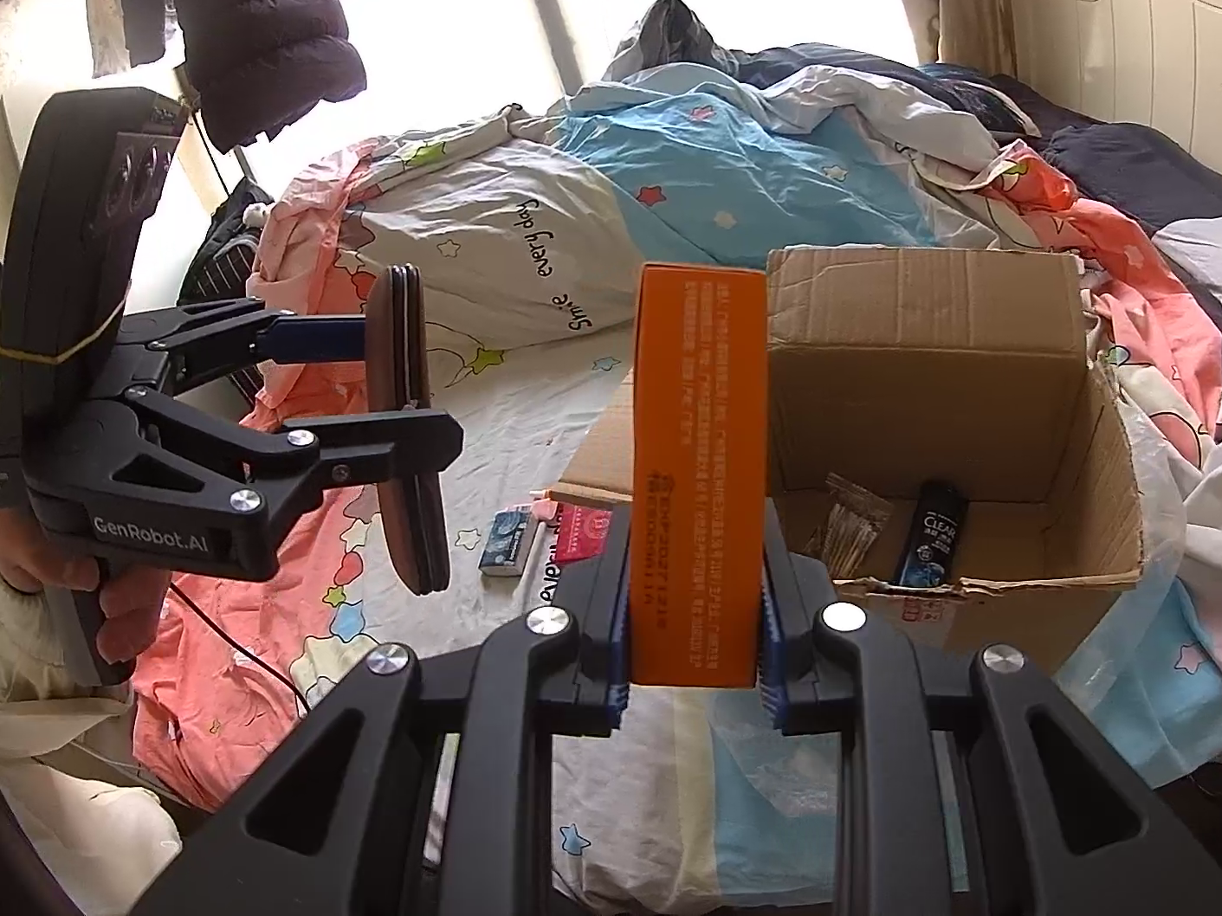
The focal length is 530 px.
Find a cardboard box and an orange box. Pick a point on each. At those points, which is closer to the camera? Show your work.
Cardboard box: pixel (913, 363), depth ≈ 33.1 cm
Orange box: pixel (701, 319), depth ≈ 9.1 cm
Compare the depths: 9.1 < 33.1
Closer to the camera: orange box
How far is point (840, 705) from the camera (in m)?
0.065
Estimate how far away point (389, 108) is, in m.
1.147
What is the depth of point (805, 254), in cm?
38.1
